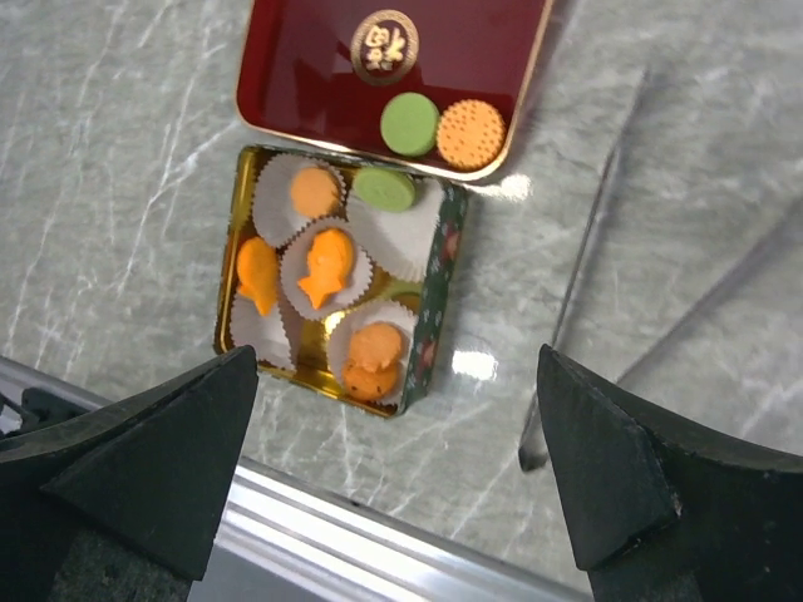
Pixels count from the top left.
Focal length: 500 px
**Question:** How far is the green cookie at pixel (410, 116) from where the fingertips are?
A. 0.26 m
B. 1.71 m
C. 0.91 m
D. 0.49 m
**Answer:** A. 0.26 m

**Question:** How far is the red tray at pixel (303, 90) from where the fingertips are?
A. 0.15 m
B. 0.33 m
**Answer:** B. 0.33 m

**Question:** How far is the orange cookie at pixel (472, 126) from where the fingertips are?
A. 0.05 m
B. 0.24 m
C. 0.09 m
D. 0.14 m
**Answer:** B. 0.24 m

